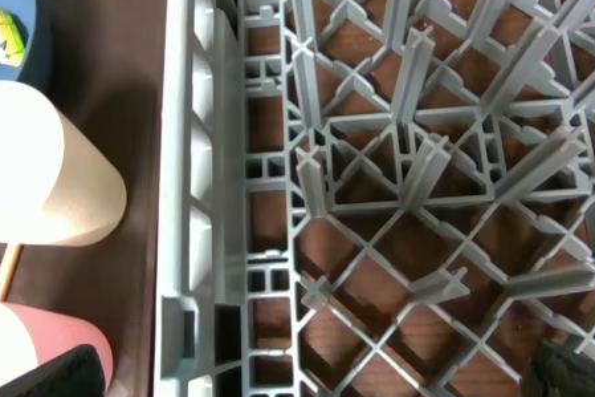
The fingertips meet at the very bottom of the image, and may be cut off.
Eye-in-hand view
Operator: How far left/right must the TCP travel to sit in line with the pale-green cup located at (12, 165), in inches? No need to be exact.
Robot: 5 inches left
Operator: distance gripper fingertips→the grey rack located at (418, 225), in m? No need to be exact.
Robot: 0.18 metres
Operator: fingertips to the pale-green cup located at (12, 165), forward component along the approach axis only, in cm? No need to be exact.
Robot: 11 centimetres
